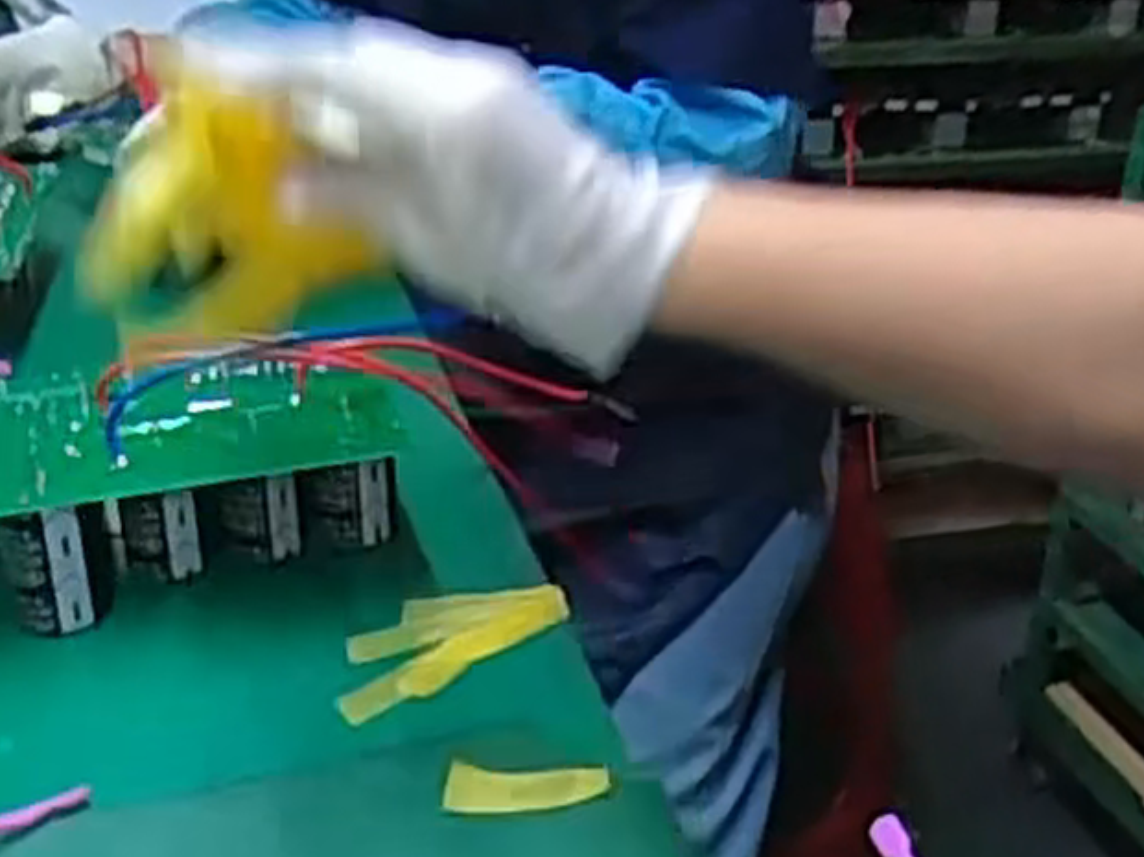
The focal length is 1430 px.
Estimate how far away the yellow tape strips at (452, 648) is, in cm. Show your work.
Edges: (338, 713), (557, 589)
True size ≈ 9.0 cm
Size in the image = √((557 − 338)² + (713 − 589)²) = 252 px
Distance = focal length × true size / size in the image = 1430 × 9.0 / 252 = 51.1 cm
